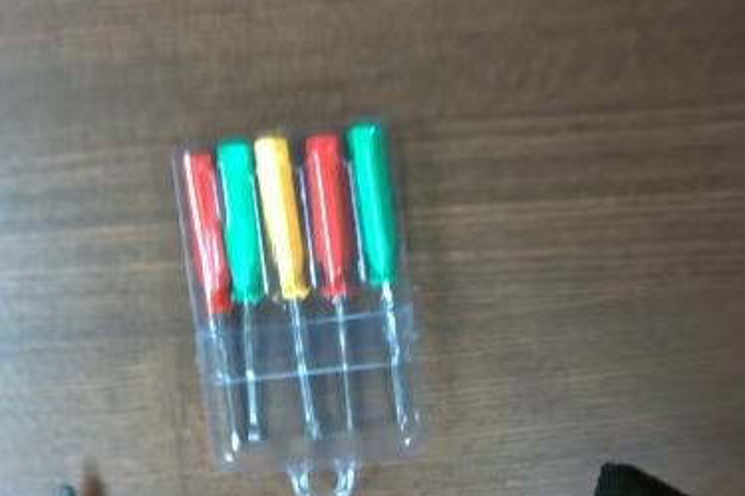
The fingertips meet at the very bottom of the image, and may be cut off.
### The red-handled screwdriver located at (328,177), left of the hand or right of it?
right

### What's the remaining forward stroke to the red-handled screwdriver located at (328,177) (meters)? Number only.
0.133

